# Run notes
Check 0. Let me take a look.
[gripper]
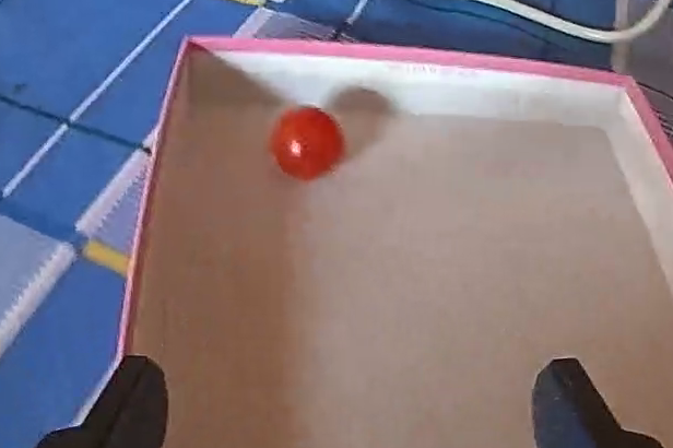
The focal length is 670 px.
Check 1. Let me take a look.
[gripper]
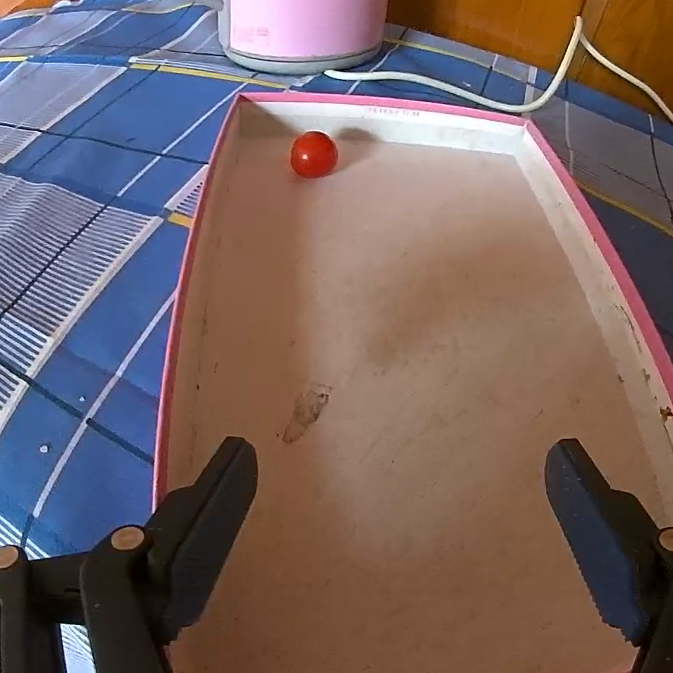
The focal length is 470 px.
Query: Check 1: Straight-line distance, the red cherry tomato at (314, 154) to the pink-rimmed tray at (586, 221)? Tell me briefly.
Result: Around 5.7 inches.
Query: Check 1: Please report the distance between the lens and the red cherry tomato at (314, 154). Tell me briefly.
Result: About 9.1 inches from the camera.
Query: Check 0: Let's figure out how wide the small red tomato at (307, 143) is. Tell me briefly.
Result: Best guess: 1.0 inches.
